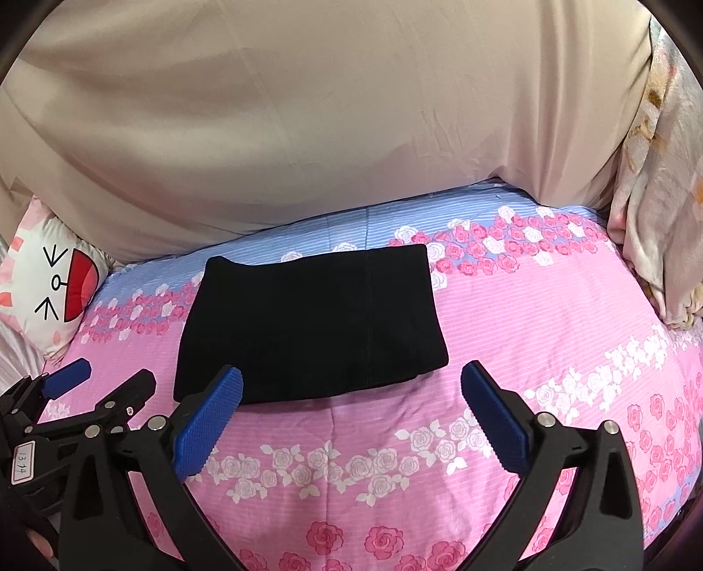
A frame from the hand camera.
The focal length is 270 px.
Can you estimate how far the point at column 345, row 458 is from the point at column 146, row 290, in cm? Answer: around 49.7 cm
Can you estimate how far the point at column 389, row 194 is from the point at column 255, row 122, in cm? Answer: around 23.3 cm
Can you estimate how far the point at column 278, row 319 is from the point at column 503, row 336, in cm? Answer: around 24.7 cm
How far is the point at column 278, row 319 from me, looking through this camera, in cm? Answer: around 29.8 cm
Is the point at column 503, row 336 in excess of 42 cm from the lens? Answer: no
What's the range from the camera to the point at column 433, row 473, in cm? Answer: around 18.5 cm
